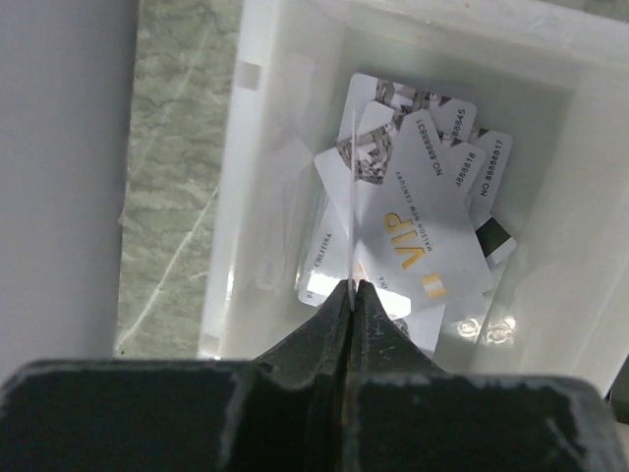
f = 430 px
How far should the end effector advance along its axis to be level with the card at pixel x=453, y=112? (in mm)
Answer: 69
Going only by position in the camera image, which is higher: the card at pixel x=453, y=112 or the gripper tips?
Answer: the card at pixel x=453, y=112
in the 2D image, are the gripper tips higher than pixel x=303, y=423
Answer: yes
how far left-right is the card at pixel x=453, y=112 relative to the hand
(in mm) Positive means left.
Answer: -37
